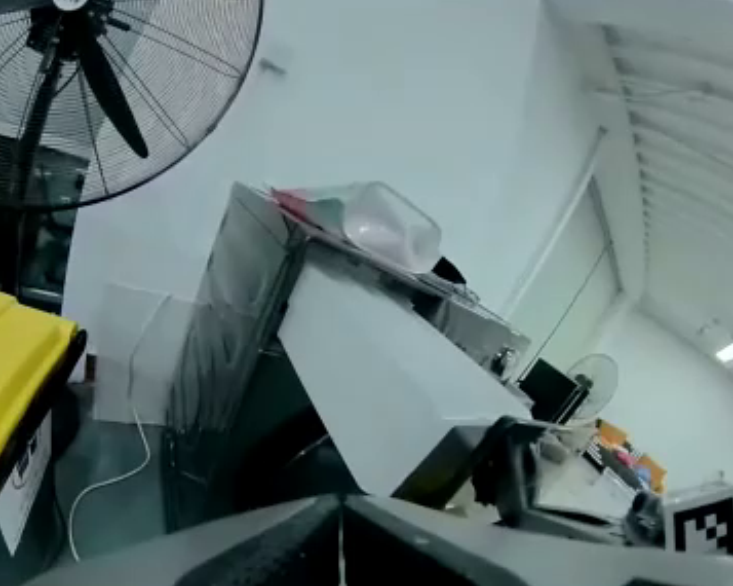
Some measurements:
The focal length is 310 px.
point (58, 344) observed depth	0.35 m
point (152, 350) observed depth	0.77 m
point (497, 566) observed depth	0.05 m
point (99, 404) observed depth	0.73 m
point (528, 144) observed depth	1.52 m
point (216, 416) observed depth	0.40 m
